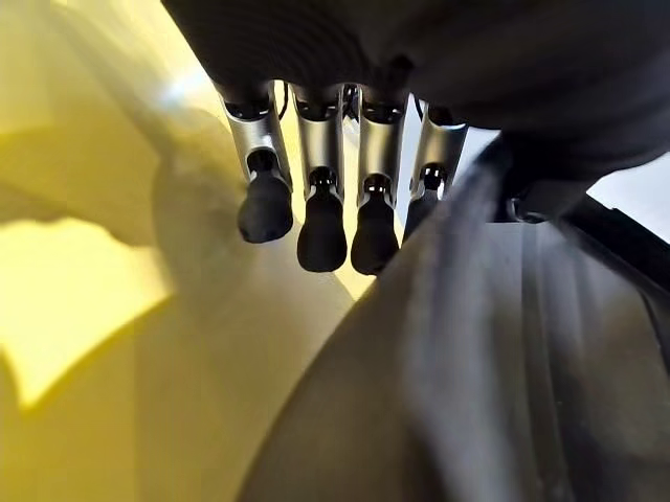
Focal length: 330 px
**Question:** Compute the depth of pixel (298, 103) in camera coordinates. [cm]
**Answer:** 10.8 centimetres

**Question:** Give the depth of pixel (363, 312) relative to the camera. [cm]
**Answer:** 9.8 centimetres

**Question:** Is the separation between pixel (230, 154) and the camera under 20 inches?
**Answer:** yes

